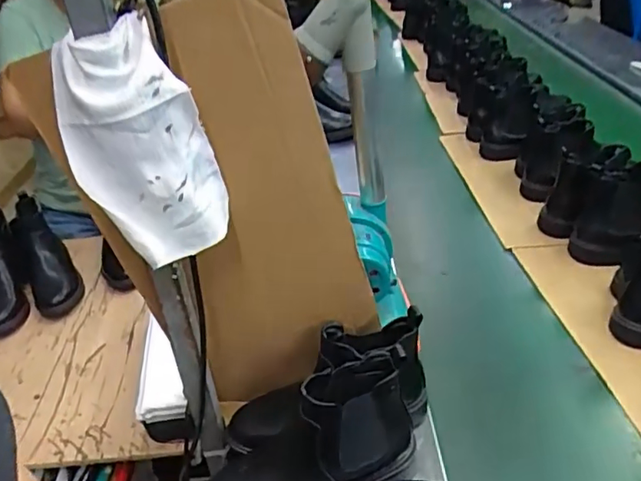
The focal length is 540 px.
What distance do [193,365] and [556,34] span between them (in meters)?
2.270

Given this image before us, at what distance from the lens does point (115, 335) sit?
38.60 inches

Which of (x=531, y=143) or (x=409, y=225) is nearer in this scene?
(x=409, y=225)

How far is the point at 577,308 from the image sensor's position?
3.249 ft

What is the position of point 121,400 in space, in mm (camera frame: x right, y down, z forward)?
(-319, 257, 850)

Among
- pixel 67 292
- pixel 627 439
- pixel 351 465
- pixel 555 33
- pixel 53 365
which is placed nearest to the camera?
pixel 351 465

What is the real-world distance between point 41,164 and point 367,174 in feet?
3.023

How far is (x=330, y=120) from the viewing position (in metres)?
1.467

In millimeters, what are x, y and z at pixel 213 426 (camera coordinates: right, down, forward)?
(-142, 248, 712)

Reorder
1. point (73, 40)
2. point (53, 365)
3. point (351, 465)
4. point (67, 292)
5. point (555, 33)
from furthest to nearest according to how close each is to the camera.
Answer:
point (555, 33), point (67, 292), point (53, 365), point (351, 465), point (73, 40)

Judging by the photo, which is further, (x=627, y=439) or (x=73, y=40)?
(x=627, y=439)

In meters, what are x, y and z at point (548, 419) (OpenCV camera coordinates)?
(0.318, 0.251, 0.783)

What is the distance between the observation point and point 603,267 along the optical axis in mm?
1002

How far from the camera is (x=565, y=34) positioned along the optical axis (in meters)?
2.325

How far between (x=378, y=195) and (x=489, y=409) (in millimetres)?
374

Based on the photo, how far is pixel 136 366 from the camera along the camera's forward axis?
0.913 m

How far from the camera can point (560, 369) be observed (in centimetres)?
84.1

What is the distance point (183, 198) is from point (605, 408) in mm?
643

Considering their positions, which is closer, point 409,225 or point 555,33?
point 409,225

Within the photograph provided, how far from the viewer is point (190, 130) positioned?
45.9 cm

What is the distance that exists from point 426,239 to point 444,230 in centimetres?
3.5

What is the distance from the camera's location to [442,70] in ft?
6.166

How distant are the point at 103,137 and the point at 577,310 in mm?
865
